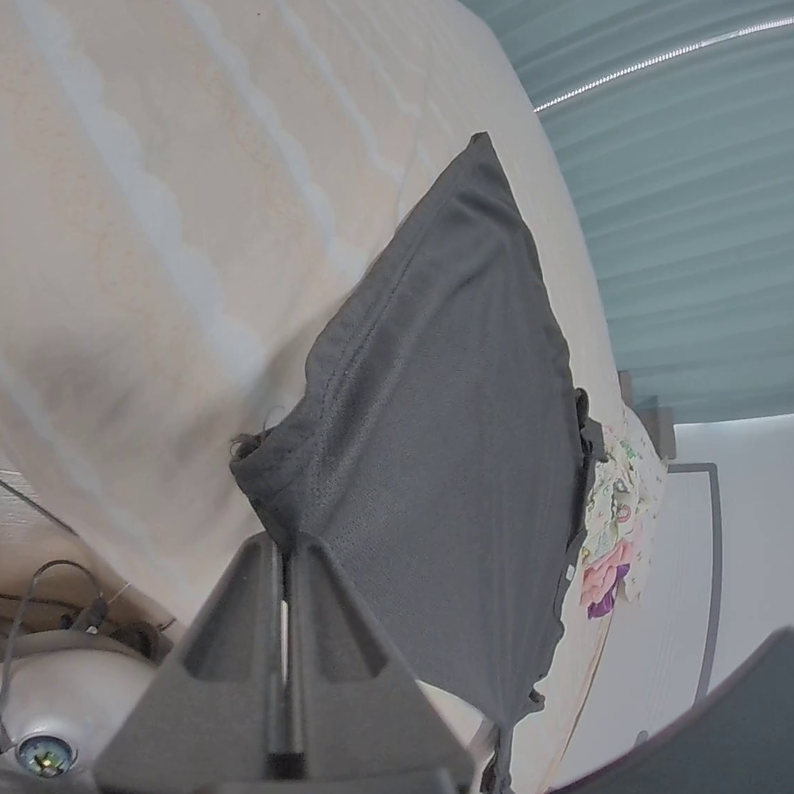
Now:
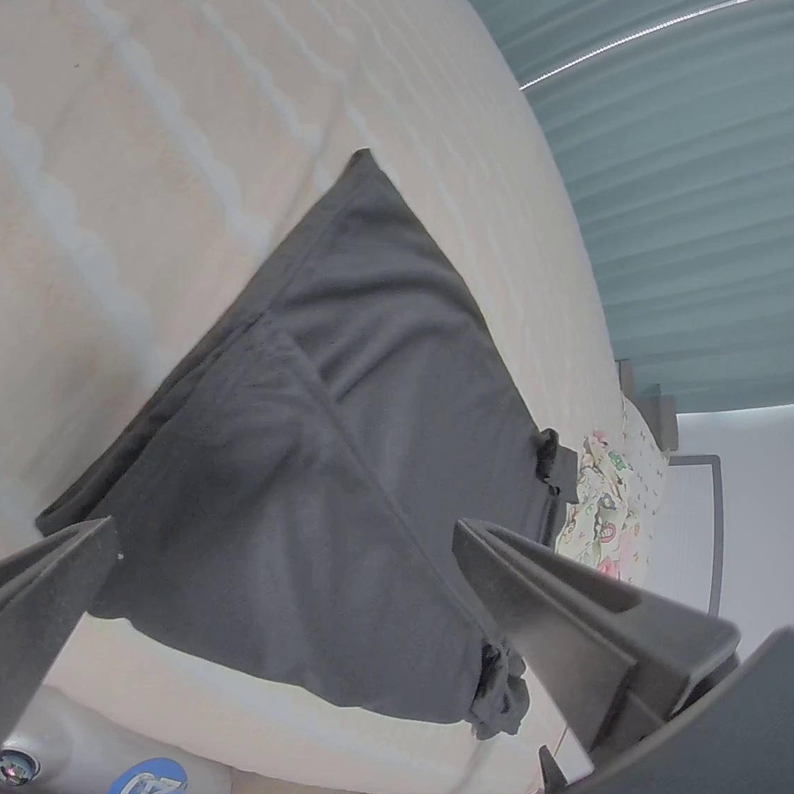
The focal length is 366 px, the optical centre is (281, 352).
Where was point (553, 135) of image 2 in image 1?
[561, 153]
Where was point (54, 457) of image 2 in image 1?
[269, 310]
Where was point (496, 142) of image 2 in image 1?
[522, 150]
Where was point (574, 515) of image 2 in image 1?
[595, 493]
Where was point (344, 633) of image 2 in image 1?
[460, 540]
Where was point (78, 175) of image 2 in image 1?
[276, 92]
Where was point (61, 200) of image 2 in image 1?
[268, 106]
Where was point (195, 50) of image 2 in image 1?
[331, 29]
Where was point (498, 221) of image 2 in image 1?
[530, 215]
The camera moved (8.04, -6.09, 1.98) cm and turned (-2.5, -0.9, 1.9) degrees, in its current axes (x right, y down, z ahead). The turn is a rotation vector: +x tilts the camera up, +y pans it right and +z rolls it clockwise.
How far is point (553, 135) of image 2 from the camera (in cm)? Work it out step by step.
Match in image 1: (561, 153)
Lens distortion: too large to triangulate
Depth by eye ≈ 106.5 cm
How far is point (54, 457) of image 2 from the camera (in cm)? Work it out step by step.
Match in image 1: (269, 310)
Lens distortion: too large to triangulate
Depth by eye ≈ 11.9 cm
